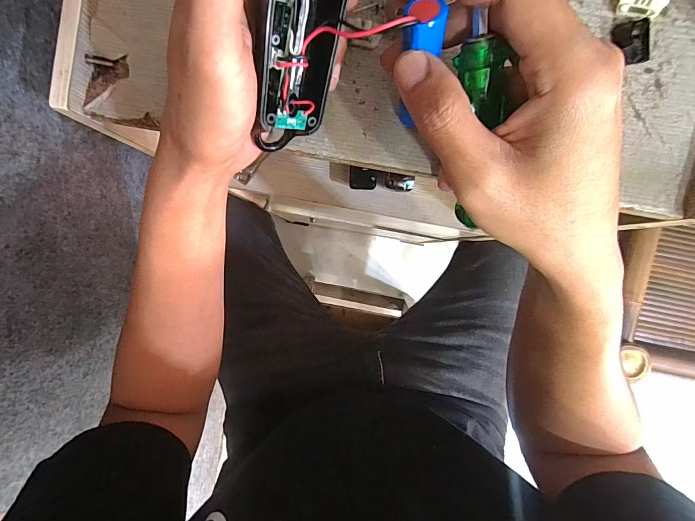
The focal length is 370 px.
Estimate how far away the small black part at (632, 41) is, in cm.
20.2
